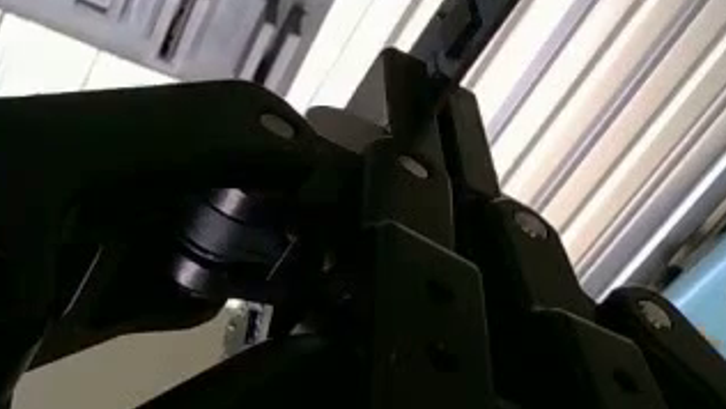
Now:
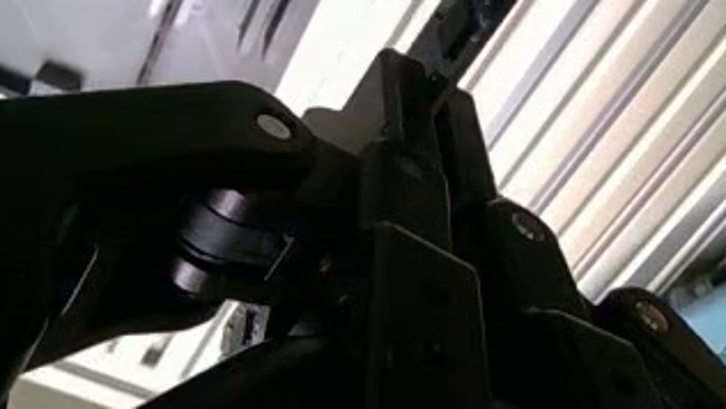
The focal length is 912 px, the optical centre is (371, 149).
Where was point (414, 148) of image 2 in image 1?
on the gripper
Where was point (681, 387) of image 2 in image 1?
on the gripper
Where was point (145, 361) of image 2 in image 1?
hidden
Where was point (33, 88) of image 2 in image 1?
out of view
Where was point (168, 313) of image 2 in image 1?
on the gripper
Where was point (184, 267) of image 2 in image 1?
on the gripper
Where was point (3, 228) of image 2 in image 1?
on the gripper
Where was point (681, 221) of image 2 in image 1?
out of view
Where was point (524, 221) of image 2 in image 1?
on the gripper
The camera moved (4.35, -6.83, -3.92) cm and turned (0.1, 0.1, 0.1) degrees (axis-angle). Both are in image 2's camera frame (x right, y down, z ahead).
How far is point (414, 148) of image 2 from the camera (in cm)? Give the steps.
In image 1: it moves with the camera, so can't triangulate
Depth by eye ≈ 12.5 cm
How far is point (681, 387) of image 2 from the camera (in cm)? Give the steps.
In image 1: it moves with the camera, so can't triangulate
Depth by eye ≈ 10.7 cm
